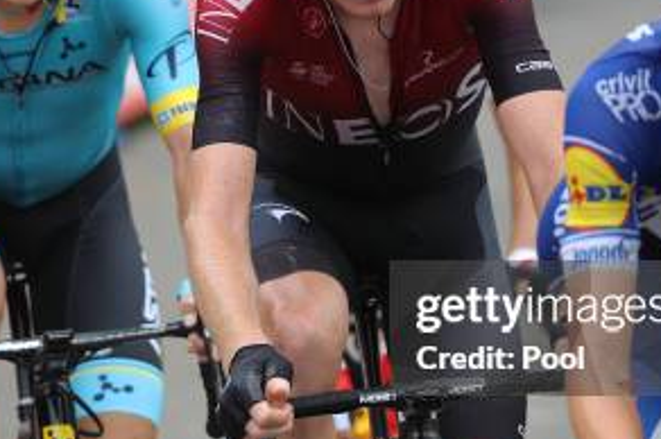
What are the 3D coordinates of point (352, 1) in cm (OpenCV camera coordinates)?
(4, -43, 1091)

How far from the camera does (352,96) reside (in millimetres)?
11695

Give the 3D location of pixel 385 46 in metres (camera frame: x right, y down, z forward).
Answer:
(0.12, -0.36, 11.53)

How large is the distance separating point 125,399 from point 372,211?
28.7 inches

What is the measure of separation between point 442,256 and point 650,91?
8.93 ft

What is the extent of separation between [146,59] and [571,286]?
117 inches

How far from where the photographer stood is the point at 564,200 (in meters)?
10.4

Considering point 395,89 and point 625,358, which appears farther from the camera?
point 395,89

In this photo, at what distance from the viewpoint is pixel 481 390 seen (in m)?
10.4

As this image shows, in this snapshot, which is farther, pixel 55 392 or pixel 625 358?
pixel 55 392

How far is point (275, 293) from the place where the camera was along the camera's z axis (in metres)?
11.6

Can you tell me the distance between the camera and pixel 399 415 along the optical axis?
11116 mm

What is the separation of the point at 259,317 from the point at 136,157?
1856 cm

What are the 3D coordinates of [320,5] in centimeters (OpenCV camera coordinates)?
(-2, -44, 1136)

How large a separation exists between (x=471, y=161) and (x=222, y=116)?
5.05ft

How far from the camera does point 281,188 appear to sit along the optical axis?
12359 mm

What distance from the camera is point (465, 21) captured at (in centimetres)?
1156

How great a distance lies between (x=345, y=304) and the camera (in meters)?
11.6

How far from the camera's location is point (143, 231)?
2551cm

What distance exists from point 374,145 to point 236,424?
83.9 inches

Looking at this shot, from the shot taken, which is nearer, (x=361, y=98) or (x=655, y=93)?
(x=655, y=93)
